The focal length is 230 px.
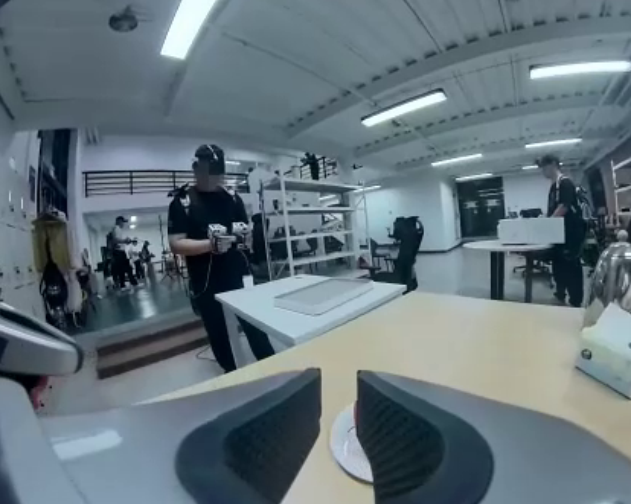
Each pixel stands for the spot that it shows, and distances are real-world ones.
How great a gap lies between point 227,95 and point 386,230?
15.066ft

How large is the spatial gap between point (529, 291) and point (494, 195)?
3469 mm

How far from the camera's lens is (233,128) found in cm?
306.5

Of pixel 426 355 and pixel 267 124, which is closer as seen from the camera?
pixel 426 355

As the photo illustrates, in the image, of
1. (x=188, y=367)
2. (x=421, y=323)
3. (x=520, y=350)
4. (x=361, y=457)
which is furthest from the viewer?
(x=188, y=367)

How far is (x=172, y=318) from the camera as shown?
2.467m

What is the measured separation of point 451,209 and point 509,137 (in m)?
2.070

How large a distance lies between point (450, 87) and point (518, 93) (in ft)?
3.677

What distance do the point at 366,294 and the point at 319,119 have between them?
300.4 centimetres

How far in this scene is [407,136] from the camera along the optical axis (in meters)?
3.948

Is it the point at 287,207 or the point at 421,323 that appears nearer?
the point at 421,323

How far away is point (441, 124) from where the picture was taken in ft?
11.321

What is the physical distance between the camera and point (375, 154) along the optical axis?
4703 mm

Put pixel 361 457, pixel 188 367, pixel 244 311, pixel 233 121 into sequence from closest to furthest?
pixel 361 457, pixel 244 311, pixel 188 367, pixel 233 121

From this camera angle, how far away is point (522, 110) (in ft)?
7.989

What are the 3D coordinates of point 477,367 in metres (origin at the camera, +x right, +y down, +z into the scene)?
(0.295, 0.215, 0.335)

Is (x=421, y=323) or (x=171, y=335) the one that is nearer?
(x=421, y=323)

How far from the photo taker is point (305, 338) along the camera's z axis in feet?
1.991

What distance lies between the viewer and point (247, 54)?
1827mm

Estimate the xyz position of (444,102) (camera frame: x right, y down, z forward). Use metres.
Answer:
(1.867, -2.262, 2.787)

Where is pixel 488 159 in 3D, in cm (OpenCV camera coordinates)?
(383.3, -214.0, 415.9)

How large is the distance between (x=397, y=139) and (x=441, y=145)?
115.3cm

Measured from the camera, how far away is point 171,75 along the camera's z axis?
1878 millimetres
